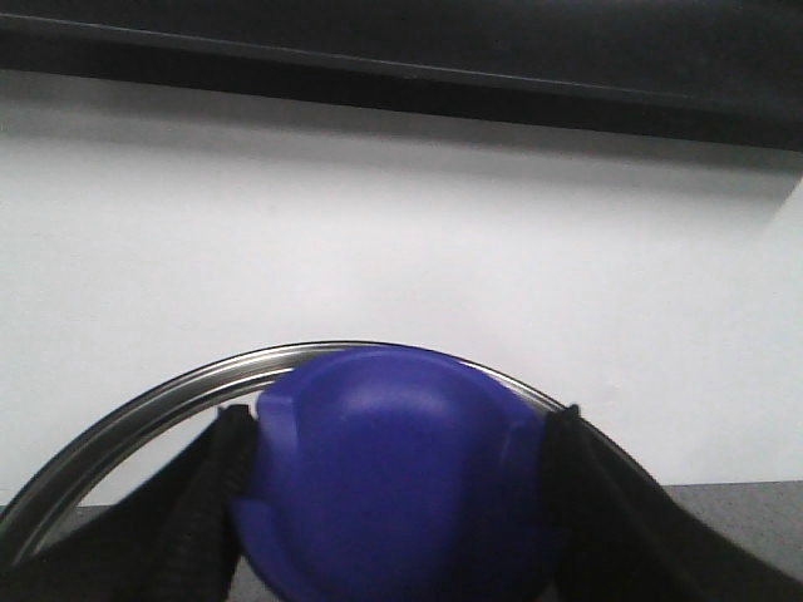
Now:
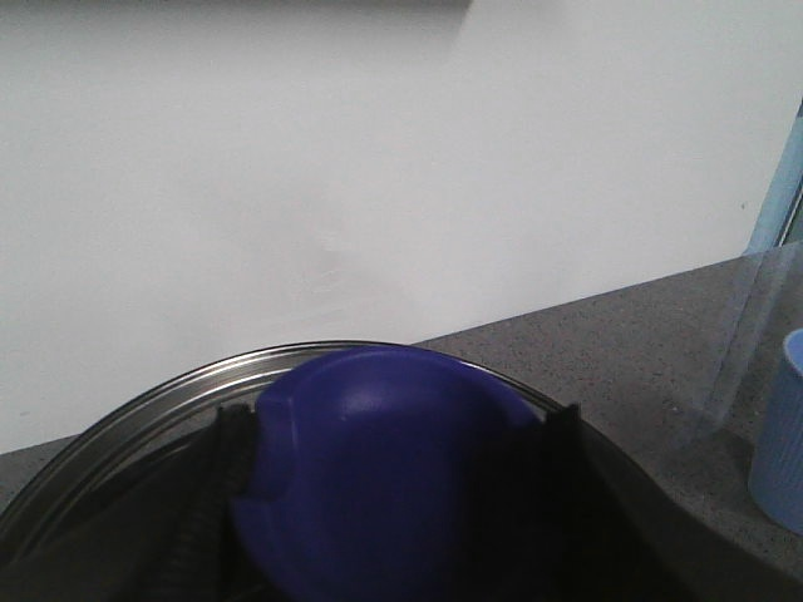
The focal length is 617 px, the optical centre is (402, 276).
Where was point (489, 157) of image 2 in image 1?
[772, 331]
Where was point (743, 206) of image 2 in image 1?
out of view
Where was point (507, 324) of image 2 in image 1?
[755, 488]
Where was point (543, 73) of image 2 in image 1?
out of view
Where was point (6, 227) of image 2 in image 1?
[390, 330]
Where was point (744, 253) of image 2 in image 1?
out of view
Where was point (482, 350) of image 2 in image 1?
[731, 510]
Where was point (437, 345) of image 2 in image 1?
[684, 494]
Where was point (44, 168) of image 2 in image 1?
[427, 293]
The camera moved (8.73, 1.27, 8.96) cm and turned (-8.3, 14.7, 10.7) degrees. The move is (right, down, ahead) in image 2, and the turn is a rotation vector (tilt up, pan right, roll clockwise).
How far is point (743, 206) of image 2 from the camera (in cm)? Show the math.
In image 1: out of view, so can't triangulate
Estimated depth ~ 62.7 cm
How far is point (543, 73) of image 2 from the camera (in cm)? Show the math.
In image 1: out of view, so can't triangulate
Estimated depth ~ 43.4 cm
